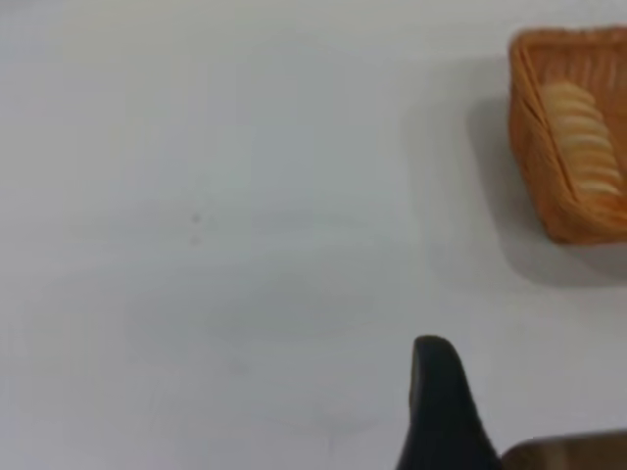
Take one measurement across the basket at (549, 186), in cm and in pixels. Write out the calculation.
Real size ~ 17.9 cm
Edge pixels: (567, 28), (567, 243)
Apparent size = 243 - 28 = 215 px
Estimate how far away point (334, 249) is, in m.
0.490
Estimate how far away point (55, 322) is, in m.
0.446
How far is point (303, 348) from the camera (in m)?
0.446
